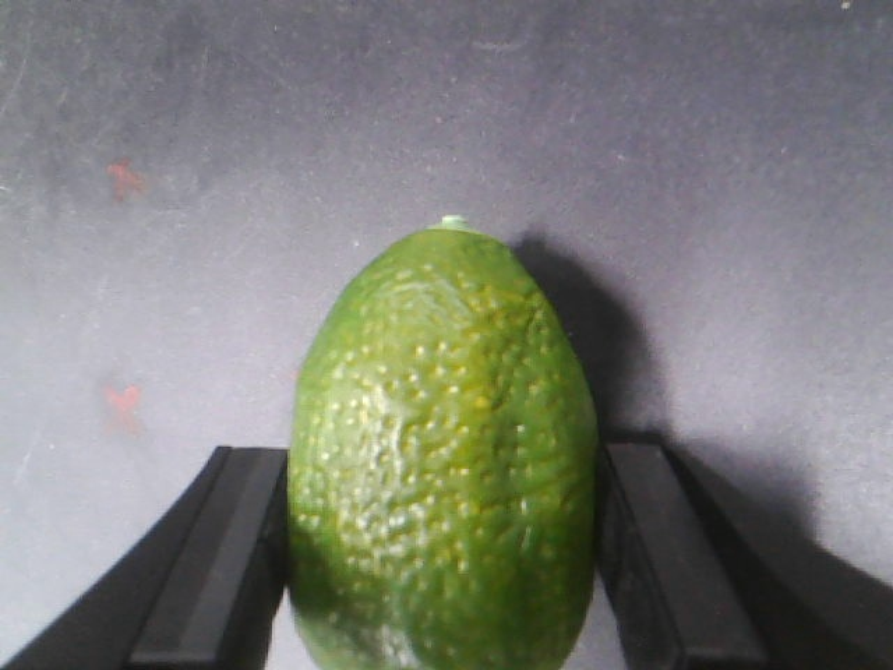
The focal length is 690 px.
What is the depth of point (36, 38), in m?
0.184
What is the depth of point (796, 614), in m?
0.075
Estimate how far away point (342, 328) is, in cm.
10.9
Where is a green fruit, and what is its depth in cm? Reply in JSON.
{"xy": [441, 459], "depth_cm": 9.9}
